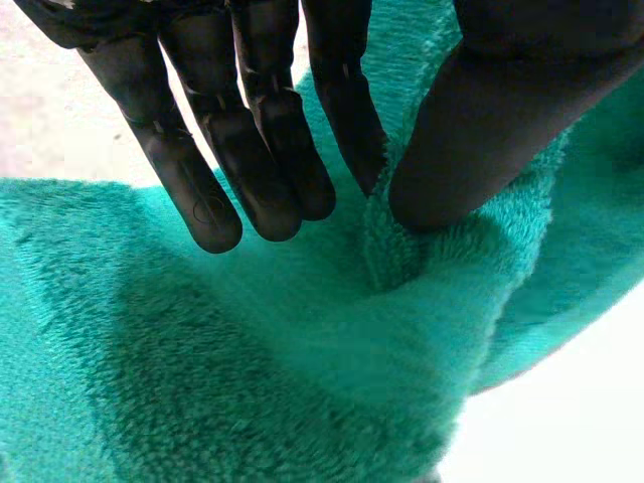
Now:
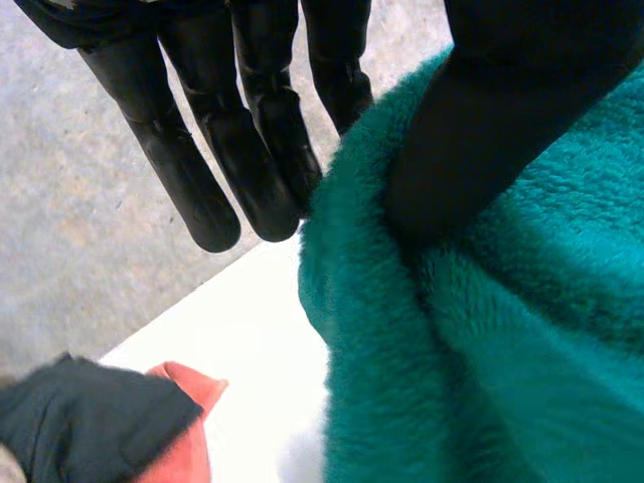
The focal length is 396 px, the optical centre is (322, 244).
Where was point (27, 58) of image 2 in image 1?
out of view
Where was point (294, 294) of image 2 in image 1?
hidden
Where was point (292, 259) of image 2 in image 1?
hidden
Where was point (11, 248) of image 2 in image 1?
out of view
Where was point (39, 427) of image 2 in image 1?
out of view
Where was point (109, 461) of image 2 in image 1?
out of view
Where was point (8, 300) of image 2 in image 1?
out of view
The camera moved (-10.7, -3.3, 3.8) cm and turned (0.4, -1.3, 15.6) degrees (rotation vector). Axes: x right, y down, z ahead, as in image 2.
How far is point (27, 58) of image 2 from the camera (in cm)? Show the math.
Match in image 1: out of view, so can't triangulate
Depth by eye ≈ 43.6 cm
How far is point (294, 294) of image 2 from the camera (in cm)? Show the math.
Match in image 1: hidden, so can't triangulate
Depth by eye ≈ 37.7 cm
